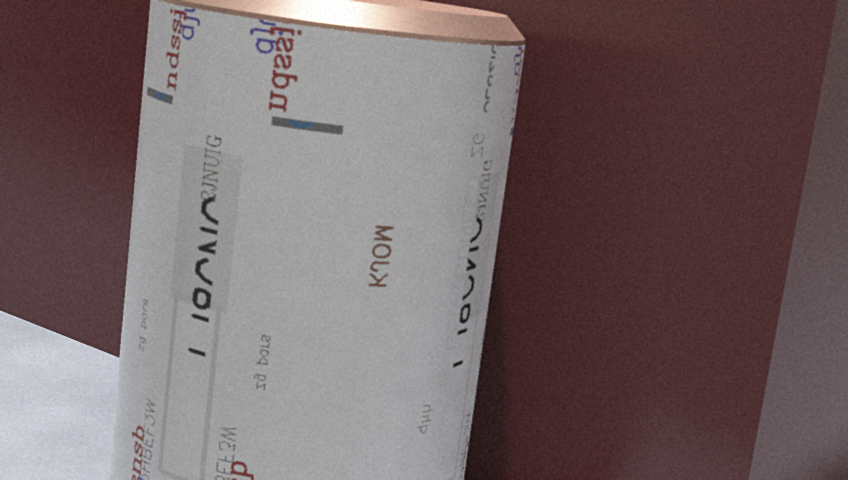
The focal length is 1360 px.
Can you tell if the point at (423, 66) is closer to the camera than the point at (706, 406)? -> Yes
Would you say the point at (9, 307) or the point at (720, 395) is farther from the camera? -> The point at (9, 307)
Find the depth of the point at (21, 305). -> Approx. 0.405 m
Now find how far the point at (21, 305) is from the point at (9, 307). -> Approx. 0.006 m
